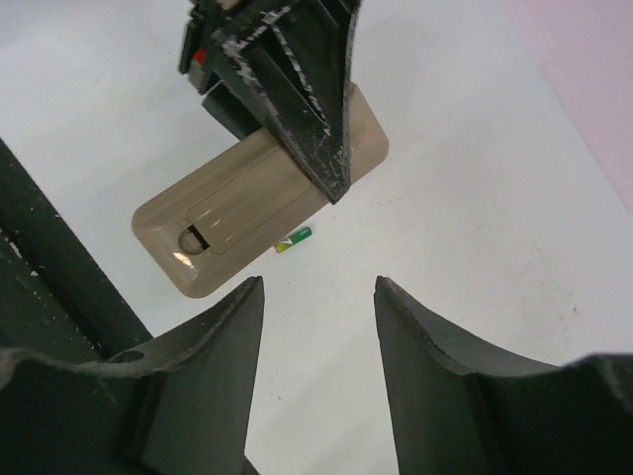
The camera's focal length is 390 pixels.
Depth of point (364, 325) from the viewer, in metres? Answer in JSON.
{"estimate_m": 0.432}
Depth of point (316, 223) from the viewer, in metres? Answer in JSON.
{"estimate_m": 0.432}
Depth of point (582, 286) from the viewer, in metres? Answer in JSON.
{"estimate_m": 0.575}
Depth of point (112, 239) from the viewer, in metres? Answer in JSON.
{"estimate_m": 0.353}
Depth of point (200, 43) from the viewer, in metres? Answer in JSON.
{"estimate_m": 0.165}
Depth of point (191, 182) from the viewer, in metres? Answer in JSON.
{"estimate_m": 0.171}
